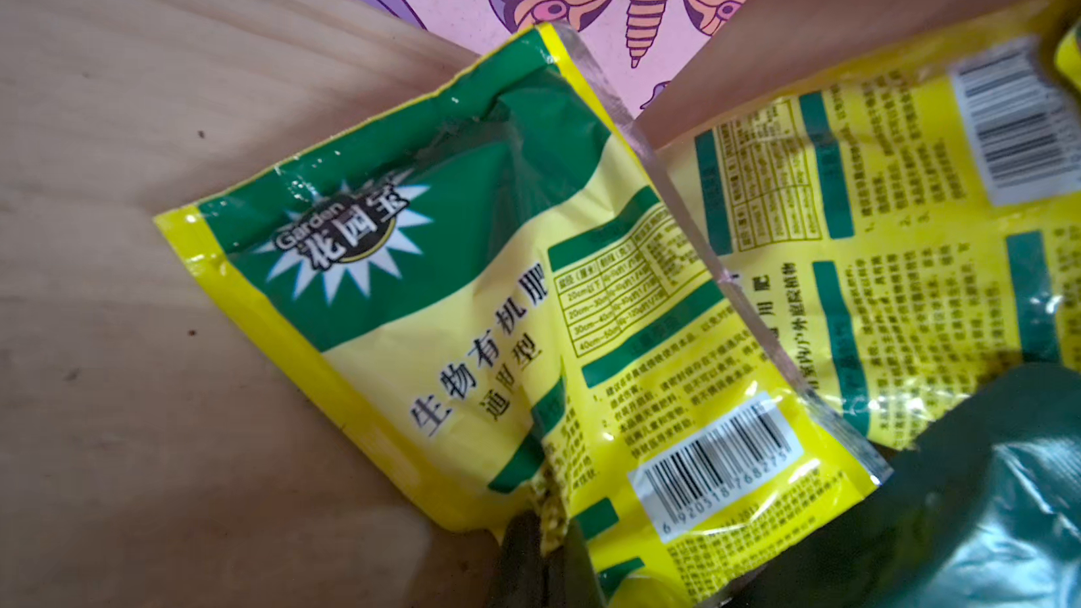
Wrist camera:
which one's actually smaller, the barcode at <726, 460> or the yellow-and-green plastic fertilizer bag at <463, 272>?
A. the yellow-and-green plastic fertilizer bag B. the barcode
B
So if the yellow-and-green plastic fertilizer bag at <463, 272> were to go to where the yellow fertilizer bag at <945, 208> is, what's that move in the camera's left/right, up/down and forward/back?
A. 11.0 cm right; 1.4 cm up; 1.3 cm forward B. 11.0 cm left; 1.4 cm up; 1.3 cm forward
A
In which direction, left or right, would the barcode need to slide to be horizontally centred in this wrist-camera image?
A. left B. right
A
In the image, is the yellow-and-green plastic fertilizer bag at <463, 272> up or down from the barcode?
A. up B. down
A
